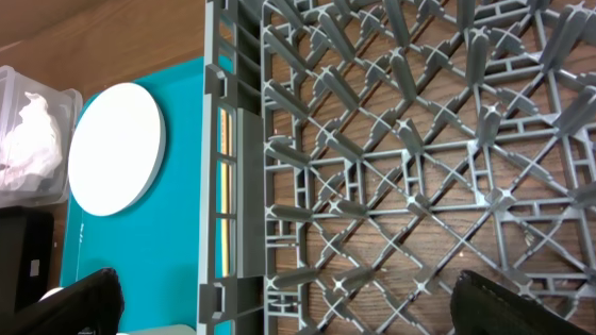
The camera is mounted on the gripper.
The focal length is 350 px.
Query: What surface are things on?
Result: A brown wood-grain surface, partly covered in blue.
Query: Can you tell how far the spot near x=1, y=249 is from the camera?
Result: 55.8 cm
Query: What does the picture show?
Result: A grey rack with rows of prongs fills the right side, with a round white object on a blue surface and a clear container holding something white and crumpled to the left.
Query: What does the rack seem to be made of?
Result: The rack seems to be made of grey plastic.
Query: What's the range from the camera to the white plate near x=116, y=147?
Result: 47.9 cm
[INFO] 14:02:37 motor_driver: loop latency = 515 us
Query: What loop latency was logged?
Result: The logged loop latency was 515 us.
